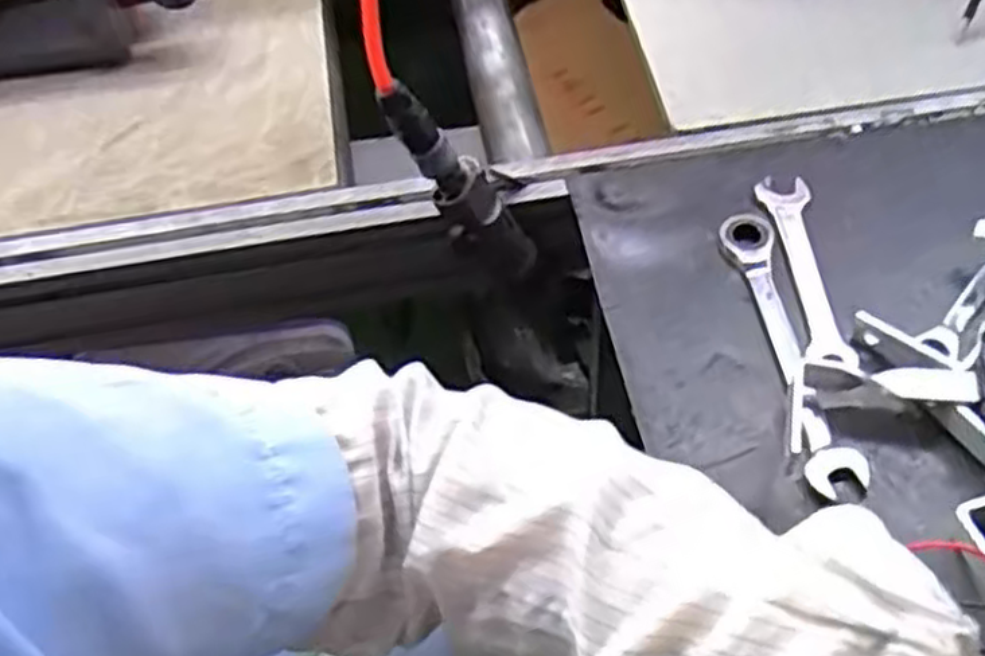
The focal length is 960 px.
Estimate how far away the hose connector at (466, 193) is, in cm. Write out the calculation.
Edges: (380, 92), (525, 278)
Physical size across the view ≈ 15.0 cm
Size in pixels = √((525 - 380)² + (278 - 92)²) = 236 px
Depth = focal length · physical size / size in pixels = 960 · 15.0 / 236 = 61.0 cm
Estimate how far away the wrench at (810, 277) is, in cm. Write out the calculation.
Edges: (797, 176), (858, 376)
Physical size across the view ≈ 13.0 cm
Size in pixels = √((858 - 797)² + (376 - 176)²) = 209 px
Depth = focal length · physical size / size in pixels = 960 · 13.0 / 209 = 59.7 cm
